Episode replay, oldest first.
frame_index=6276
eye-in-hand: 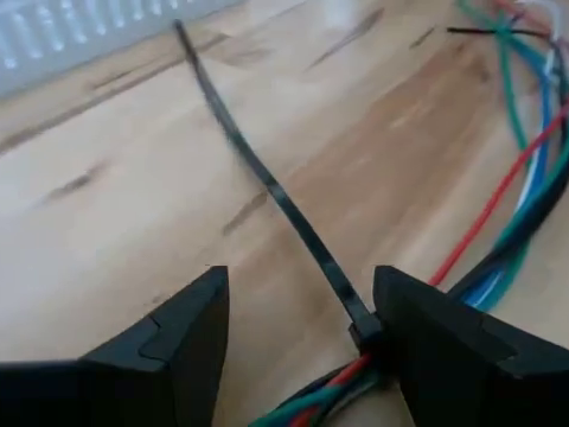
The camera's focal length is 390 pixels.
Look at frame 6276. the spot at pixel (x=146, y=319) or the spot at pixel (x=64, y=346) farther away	spot at pixel (x=64, y=346)
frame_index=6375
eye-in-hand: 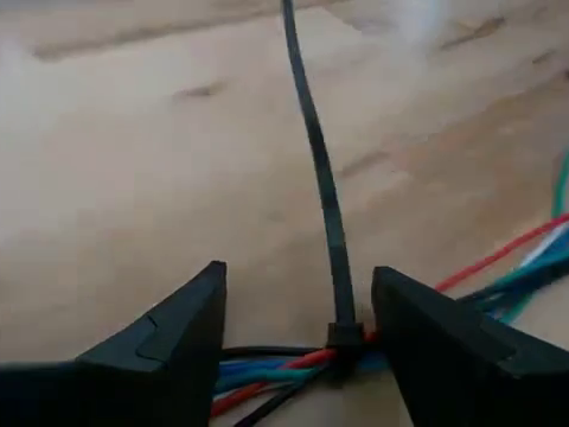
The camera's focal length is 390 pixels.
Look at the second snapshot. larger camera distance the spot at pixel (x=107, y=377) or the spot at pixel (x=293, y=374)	spot at pixel (x=293, y=374)
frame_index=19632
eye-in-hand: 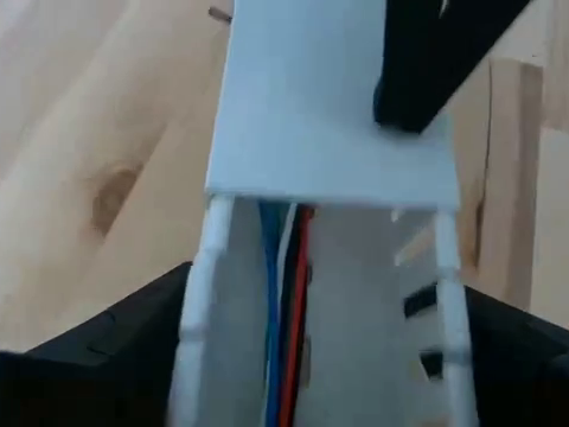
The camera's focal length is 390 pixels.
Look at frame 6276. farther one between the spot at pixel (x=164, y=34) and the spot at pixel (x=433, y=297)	spot at pixel (x=164, y=34)
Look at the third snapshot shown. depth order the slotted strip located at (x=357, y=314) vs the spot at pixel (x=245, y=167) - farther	slotted strip located at (x=357, y=314)
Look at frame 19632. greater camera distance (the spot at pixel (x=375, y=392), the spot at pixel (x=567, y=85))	spot at pixel (x=567, y=85)
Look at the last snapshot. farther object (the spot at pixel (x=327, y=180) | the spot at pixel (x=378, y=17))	spot at pixel (x=378, y=17)
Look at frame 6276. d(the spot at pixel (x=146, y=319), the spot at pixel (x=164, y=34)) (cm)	21.1
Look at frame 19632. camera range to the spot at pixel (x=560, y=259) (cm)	12.6
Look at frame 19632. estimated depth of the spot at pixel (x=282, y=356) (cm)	10.6
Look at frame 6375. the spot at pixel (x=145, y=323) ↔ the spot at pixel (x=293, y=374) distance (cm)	4.8
